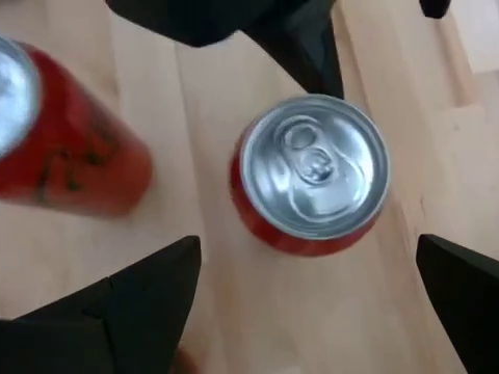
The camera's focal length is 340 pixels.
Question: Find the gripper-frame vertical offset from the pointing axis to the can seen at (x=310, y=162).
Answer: up 0.024 m

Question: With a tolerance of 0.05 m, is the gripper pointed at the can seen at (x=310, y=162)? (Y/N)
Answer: Y

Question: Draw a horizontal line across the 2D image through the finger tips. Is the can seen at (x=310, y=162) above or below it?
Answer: above

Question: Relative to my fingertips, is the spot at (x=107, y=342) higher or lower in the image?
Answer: lower

